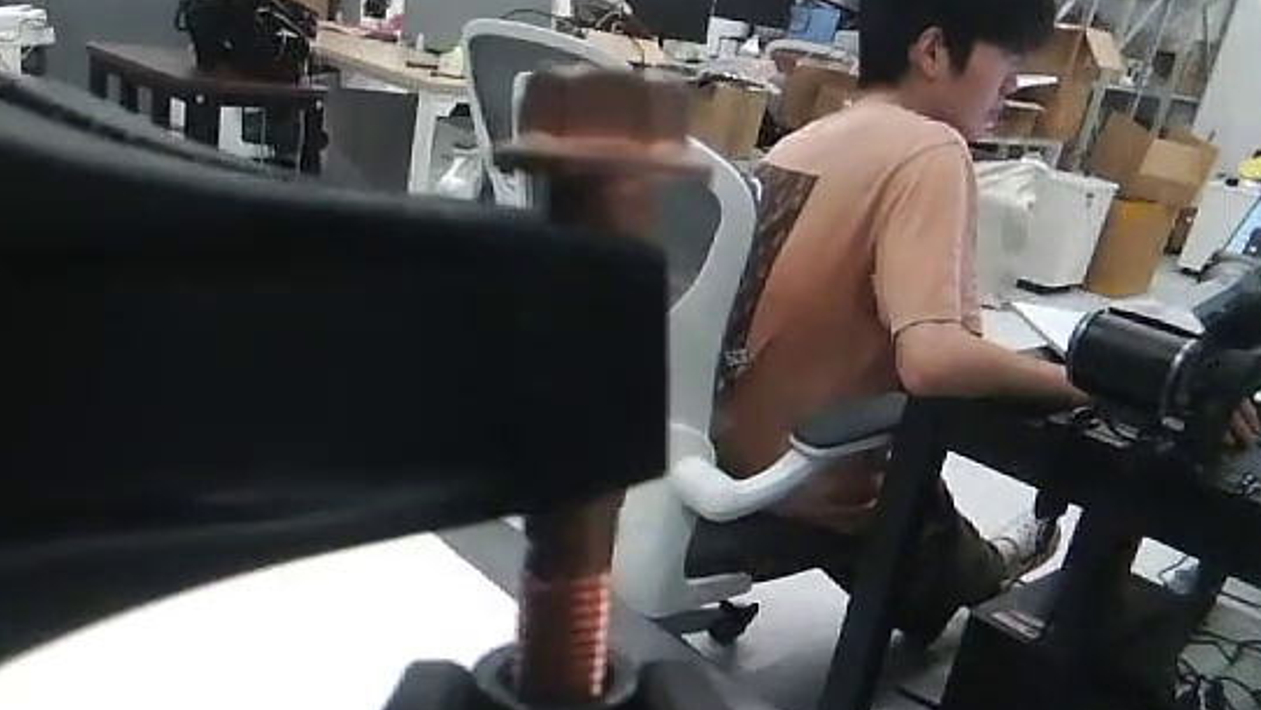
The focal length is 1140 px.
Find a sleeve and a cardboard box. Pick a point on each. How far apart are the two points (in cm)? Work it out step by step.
Sleeve: pixel (927, 213), depth ≈ 138.2 cm
Cardboard box: pixel (729, 108), depth ≈ 322.8 cm
Offset in the image plane ≈ 64.5 cm
Depth offset = 322.8 - 138.2 = 184.6 cm
Distance = √(offset in the image plane² + depth offset²) = √(64.5² + 184.6²) = 195.5 cm
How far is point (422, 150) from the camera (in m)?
3.479
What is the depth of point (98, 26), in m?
2.552
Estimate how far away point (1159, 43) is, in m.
5.799
